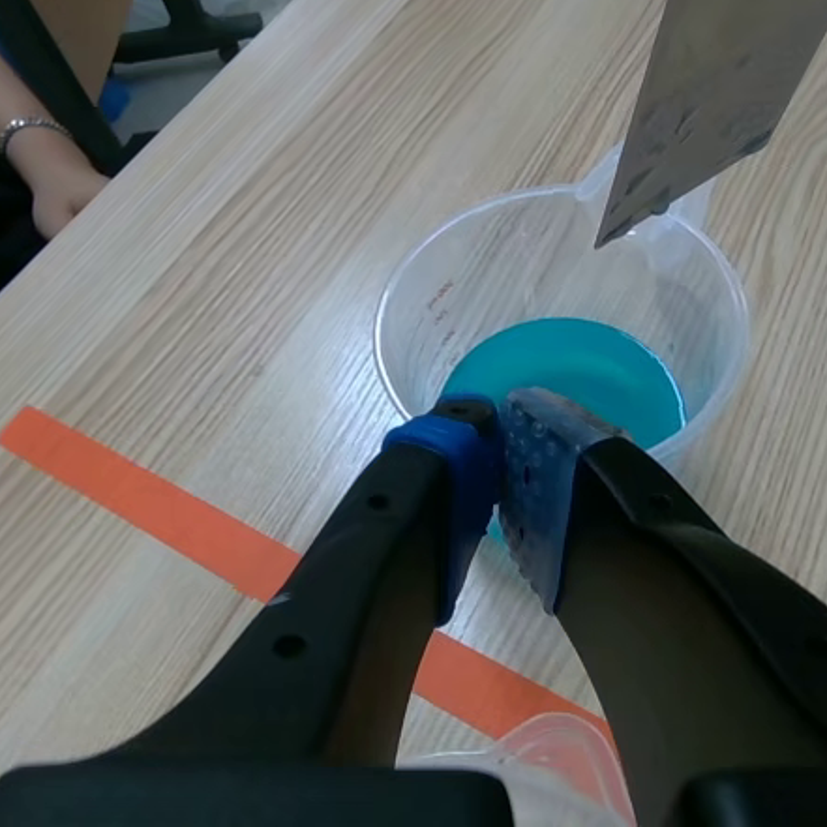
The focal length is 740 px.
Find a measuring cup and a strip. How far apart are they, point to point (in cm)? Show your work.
Measuring cup: at (514, 263), depth ≈ 23.4 cm
Strip: at (473, 687), depth ≈ 23.0 cm
Offset across the image ≈ 13.4 cm
Depth offset = 23.4 − 23.0 = 0.4 cm
Straight-line distance = √(offset across the image² + depth offset²) = √(13.4² + 0.4²) = 13.4 cm
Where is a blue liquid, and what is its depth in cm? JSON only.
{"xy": [589, 362], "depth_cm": 25.4}
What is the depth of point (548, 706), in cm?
22.4
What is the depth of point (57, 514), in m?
0.29
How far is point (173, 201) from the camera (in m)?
0.38
